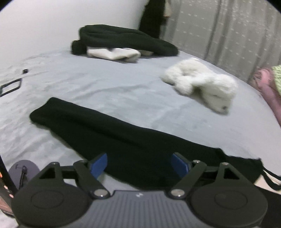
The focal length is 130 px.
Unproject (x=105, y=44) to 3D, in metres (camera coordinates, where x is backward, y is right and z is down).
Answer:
(-0.508, -0.156, -0.360)

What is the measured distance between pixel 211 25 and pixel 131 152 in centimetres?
219.7

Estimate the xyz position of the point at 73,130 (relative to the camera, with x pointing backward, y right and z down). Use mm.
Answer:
(-200, -111, 11)

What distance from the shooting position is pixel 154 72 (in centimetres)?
48.3

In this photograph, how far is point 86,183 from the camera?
6.7 centimetres

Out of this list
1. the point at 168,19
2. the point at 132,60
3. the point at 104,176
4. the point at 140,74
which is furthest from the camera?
the point at 168,19

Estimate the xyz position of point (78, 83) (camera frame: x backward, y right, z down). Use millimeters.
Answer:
(-330, -173, -113)

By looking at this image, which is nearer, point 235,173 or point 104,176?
point 235,173

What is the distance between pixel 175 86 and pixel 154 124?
0.624 feet

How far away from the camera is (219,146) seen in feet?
0.804

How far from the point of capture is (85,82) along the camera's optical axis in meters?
0.339

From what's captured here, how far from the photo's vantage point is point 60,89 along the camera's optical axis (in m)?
0.296

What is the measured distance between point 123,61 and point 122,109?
14.08 inches

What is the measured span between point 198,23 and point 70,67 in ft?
6.696

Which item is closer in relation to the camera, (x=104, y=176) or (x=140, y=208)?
(x=140, y=208)

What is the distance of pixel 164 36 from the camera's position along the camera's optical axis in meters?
1.865

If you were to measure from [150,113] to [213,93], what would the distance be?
209 millimetres

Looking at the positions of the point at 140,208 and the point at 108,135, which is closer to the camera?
the point at 140,208

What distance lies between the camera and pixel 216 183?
0.061m

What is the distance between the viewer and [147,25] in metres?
1.683

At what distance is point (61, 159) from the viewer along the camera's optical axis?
0.166 m

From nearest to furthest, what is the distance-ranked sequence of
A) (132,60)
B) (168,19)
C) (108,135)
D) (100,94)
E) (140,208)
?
(140,208) → (108,135) → (100,94) → (132,60) → (168,19)

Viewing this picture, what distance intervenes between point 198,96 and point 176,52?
22.66 inches
